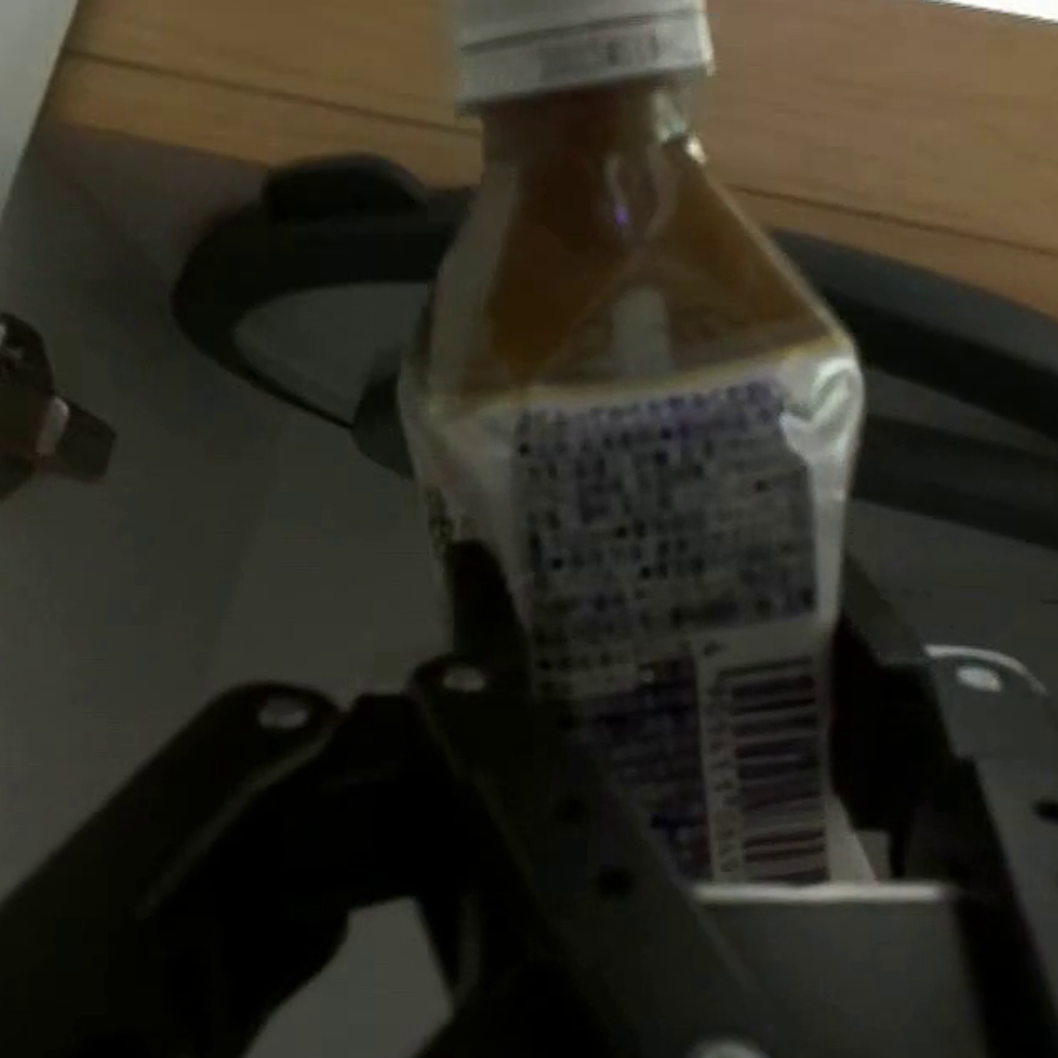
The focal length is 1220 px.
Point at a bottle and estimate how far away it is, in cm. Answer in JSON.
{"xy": [631, 378], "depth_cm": 13.5}
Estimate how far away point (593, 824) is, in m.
0.096
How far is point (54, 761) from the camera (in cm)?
39.5
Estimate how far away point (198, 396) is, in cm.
43.0
